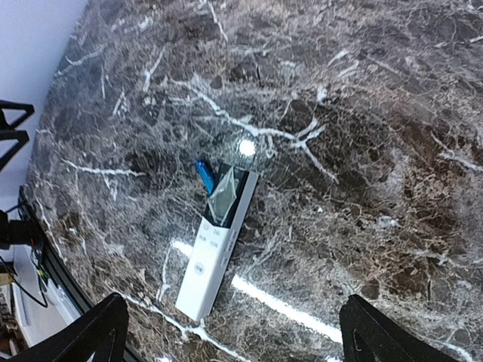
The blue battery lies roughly 0.175 m from the fingertips.
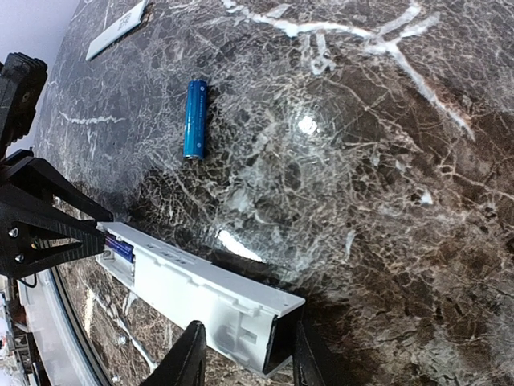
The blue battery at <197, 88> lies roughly 0.118 m from the fingertips.
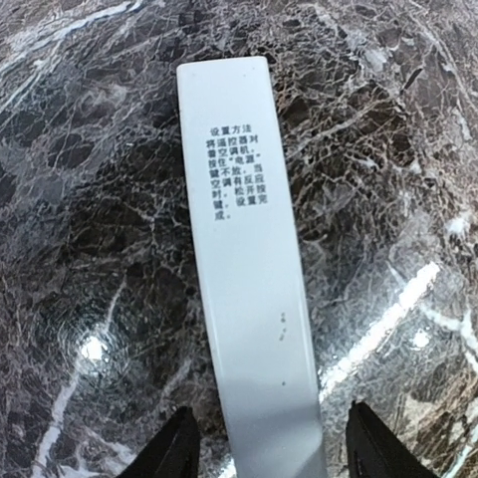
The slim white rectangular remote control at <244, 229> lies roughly 0.058 m from the fingertips.
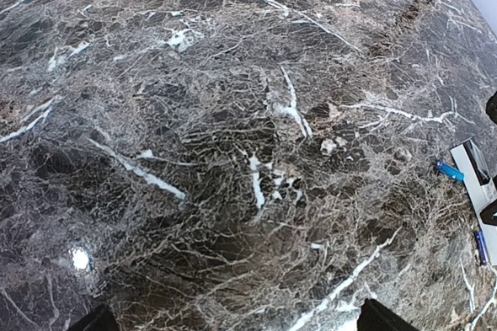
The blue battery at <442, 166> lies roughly 0.271 m from the fingertips.
